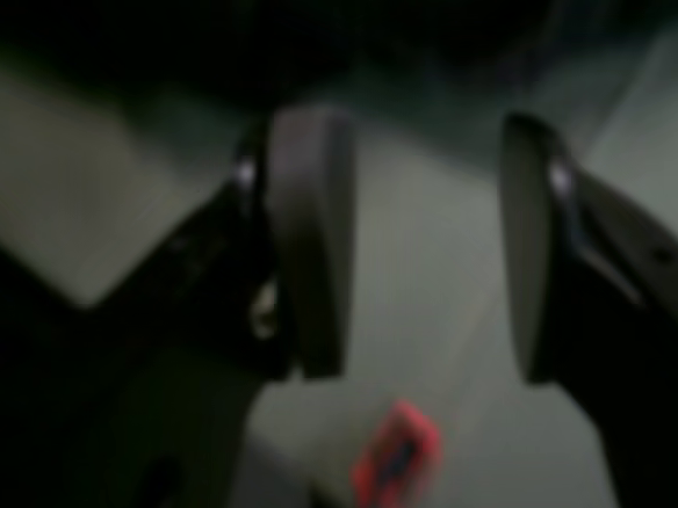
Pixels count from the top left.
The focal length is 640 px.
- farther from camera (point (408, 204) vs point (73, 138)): point (73, 138)
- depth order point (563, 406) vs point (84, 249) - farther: point (84, 249)
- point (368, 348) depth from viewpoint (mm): 219
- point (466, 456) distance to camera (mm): 212
